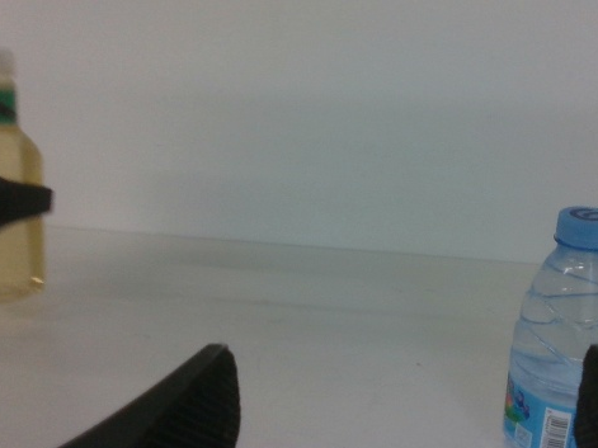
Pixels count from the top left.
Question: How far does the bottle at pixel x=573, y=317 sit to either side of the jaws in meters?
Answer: Right by 0.096 m

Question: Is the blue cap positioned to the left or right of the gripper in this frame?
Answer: Right

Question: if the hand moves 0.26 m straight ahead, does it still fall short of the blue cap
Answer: No

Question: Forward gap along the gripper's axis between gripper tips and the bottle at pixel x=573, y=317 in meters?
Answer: About 0.175 m

